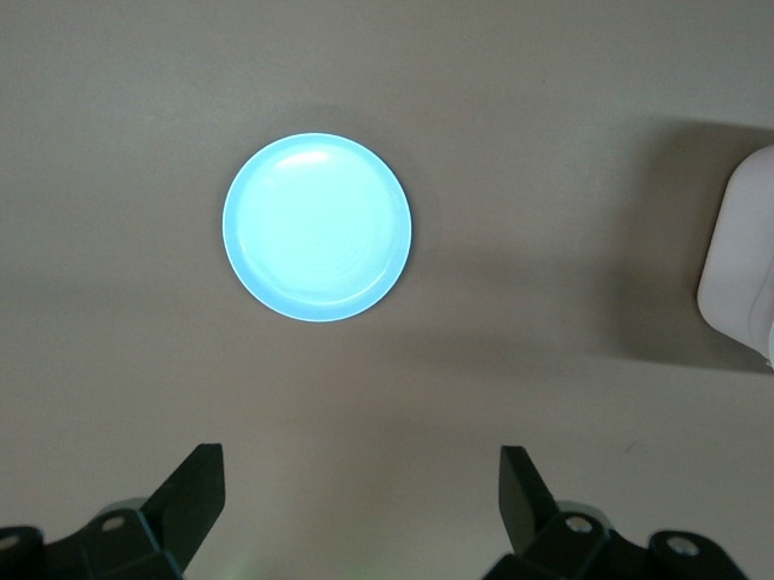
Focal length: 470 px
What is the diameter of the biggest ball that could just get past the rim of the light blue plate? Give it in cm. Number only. 17.4
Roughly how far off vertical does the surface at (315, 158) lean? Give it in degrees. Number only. 82
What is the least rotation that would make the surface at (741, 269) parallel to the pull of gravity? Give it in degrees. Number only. 8
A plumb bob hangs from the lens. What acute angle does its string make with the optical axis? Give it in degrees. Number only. 13
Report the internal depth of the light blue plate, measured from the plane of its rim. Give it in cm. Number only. 1.2
